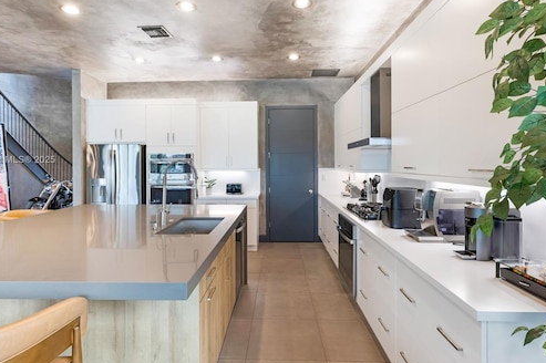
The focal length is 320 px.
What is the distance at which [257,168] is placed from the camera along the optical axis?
542cm

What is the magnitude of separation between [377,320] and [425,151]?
4.25 feet

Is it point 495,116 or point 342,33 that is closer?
point 495,116

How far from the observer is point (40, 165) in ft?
24.1

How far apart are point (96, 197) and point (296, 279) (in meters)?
3.40

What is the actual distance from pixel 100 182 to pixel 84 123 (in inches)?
38.9

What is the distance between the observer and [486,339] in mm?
1207

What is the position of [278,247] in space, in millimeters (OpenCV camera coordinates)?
(89, 1108, 5559)

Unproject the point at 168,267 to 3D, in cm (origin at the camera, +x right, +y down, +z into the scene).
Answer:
(-45, 37, 140)

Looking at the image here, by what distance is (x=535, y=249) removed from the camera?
174cm

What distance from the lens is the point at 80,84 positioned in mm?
4985

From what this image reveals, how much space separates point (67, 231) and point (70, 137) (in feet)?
25.5

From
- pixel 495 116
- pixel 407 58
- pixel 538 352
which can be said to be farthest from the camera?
pixel 407 58

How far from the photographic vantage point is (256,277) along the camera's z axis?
4.11 metres

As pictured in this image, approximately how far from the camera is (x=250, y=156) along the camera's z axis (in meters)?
5.36

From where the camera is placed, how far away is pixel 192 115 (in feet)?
16.7

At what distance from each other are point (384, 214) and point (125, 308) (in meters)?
2.12

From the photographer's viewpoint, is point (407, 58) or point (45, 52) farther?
point (45, 52)

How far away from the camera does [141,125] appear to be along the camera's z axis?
514 cm

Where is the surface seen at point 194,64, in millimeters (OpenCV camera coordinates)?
(-1198, -1783, 4746)

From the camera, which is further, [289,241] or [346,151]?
[289,241]

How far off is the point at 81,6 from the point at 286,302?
3.55m

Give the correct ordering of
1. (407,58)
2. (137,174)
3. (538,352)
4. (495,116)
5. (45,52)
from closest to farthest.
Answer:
(538,352)
(495,116)
(407,58)
(45,52)
(137,174)
